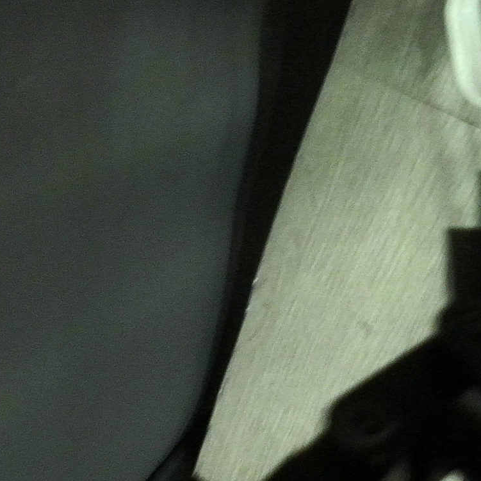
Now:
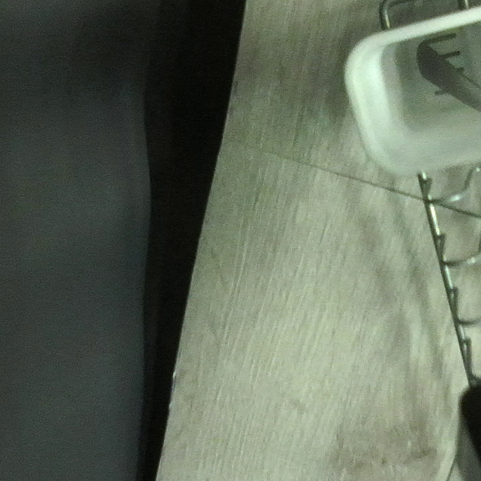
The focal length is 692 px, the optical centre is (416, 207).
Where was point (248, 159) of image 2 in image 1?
[353, 84]
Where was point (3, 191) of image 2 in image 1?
[136, 79]
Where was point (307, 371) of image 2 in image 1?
[380, 295]
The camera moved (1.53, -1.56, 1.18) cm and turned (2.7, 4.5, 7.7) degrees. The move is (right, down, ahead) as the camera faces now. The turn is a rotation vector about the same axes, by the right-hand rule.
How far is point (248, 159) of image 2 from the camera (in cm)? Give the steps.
Same point in image 1: (353, 84)
Lens distortion: small
With the camera's turn undone = (353, 84) rotated by (-2.7, -4.5, -7.7) degrees = (285, 129)
Disparity in x = 285 - 248 = 37 px
Pixels from centre = 285 - 416 = -131 px
Depth = (focal length × move right - pixels from centre × move ahead) / disparity = (692 × 1.53 - (-131) × 1.18) / 37 = (1058.76 - (-154.58)) / 37 = 1213.34 / 37 = 32.8 cm
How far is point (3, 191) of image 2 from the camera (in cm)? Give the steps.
Same point in image 1: (136, 79)
Lens distortion: small
With the camera's turn undone = (136, 79) rotated by (-2.7, -4.5, -7.7) degrees = (60, 152)
Disparity in x = 60 - 3 = 57 px
Pixels from centre = 60 - 416 = -356 px
Depth = (focal length × move right - pixels from centre × move ahead) / disparity = (692 × 1.53 - (-356) × 1.18) / 57 = (1058.76 - (-420.08)) / 57 = 1478.84 / 57 = 25.9 cm
